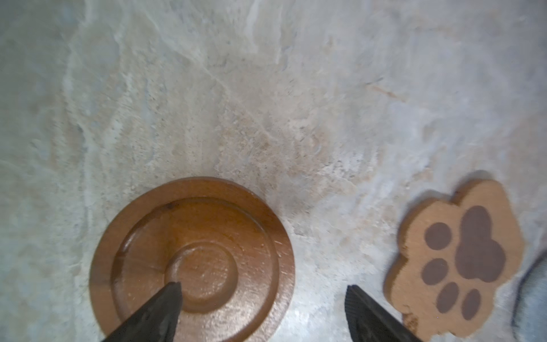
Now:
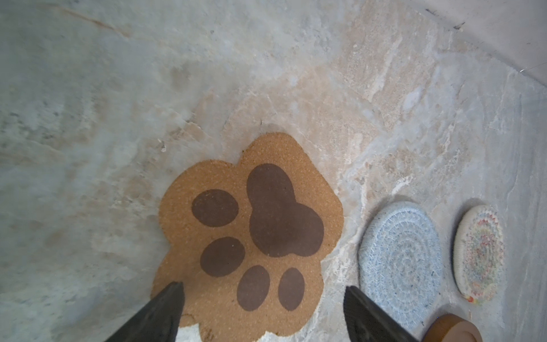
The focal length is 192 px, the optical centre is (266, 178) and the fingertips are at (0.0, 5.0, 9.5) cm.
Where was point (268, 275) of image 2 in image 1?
[458, 291]
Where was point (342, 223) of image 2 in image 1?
[520, 260]
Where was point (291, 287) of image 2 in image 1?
[471, 303]
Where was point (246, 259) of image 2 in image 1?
[448, 276]
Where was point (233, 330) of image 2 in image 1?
[429, 323]
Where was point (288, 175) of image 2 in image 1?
[490, 216]
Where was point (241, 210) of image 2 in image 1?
[453, 240]
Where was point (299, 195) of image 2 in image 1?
[494, 233]
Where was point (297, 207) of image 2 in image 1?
[490, 243]
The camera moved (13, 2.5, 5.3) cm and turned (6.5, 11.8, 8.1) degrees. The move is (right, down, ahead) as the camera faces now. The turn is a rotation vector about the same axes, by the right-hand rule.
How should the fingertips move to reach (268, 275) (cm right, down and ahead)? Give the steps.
Match in image 1: (458, 291)
Lens distortion: small
Corrected for the turn = (458, 291) rotated by (-6.5, -11.8, -8.1) degrees = (413, 276)
Disparity in x = 413 - 268 = 145 px
Pixels from centre = 413 - 266 = 147 px
Depth = (focal length · move right - pixels from centre · move ahead) / disparity = (192 · 13 - 147 · 5.3) / 145 = (2496 - 779.1) / 145 = 1716.9 / 145 = 11.8 cm
Right of the camera ≈ 0.1 cm
Down from the camera ≈ 5.6 cm
Offset = (right, down, depth) - fingertips = (0.1, 5.6, 11.8) - (0.0, 5.0, 9.5) = (0.1, 0.6, 2.3) cm
Is that point where the fingertips would close? no
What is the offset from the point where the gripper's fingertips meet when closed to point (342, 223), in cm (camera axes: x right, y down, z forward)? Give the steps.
Match in image 1: (520, 260)
Lens distortion: small
Corrected for the turn = (520, 260) rotated by (-6.5, -11.8, -8.1) degrees = (449, 238)
Disparity in x = 449 - 342 = 107 px
Pixels from centre = 449 - 266 = 183 px
Depth = (focal length · move right - pixels from centre · move ahead) / disparity = (192 · 13 - 183 · 5.3) / 107 = (2496 - 969.9) / 107 = 1526.1 / 107 = 14.3 cm
Right of the camera ≈ 5.7 cm
Down from the camera ≈ 3.1 cm
Offset = (right, down, depth) - fingertips = (5.7, 3.1, 14.3) - (0.0, 5.0, 9.5) = (5.7, -1.9, 4.8) cm
Is that point where the fingertips would close? no
